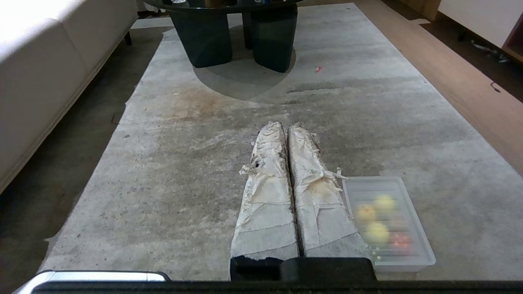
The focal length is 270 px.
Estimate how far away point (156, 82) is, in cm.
144.7
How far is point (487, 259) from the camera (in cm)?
72.0
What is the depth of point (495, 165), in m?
0.941
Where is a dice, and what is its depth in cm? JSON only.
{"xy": [399, 241], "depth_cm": 70.3}
